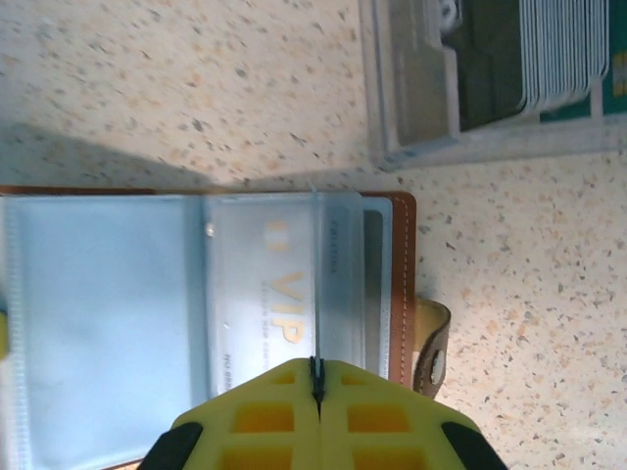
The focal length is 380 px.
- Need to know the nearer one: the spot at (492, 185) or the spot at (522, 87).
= spot at (522, 87)
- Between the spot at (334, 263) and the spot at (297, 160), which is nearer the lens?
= spot at (334, 263)
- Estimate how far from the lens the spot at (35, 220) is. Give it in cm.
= 12.3
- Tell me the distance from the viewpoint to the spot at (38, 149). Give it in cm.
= 15.7
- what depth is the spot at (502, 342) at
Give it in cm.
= 15.0
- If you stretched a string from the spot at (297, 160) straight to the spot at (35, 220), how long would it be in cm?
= 9.1
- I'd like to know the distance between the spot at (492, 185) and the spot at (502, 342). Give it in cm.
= 6.2
